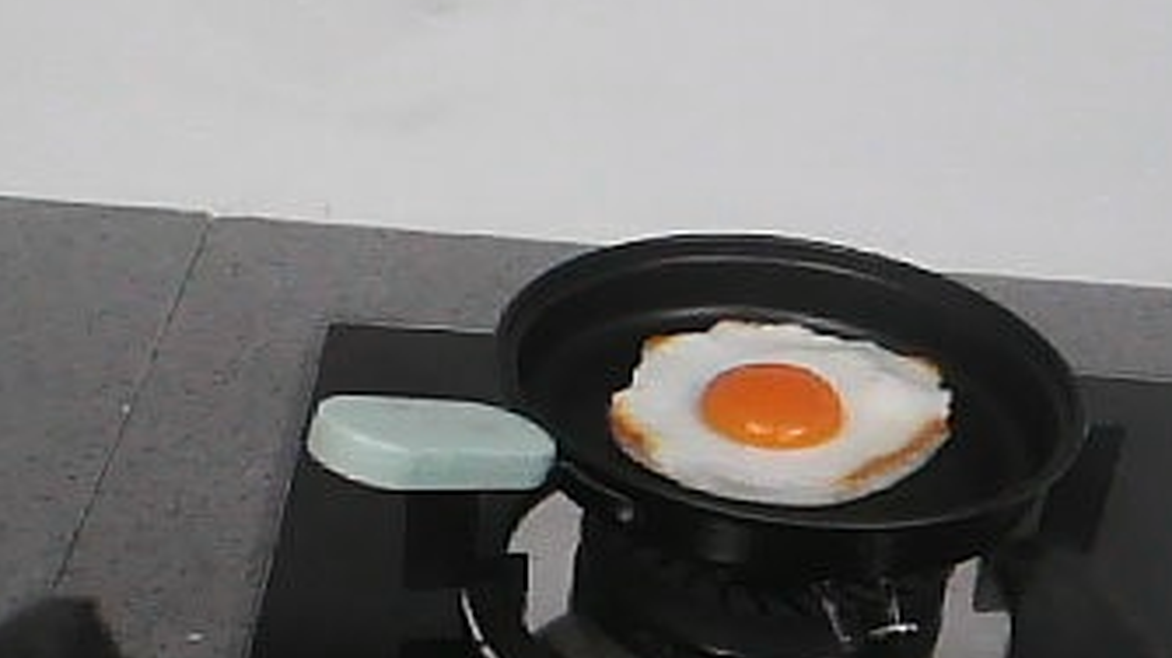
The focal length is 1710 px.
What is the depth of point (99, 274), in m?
0.690
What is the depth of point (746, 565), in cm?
42.6
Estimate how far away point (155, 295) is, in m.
0.679
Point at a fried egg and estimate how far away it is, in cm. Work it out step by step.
Pixel: (750, 411)
Opposite edges: (615, 393), (945, 434)
Apparent size = √((945 - 615)² + (434 - 393)²) = 333 px
Physical size ≈ 9.5 cm
Depth = focal length × physical size / apparent size = 1710 × 9.5 / 333 = 48.8 cm
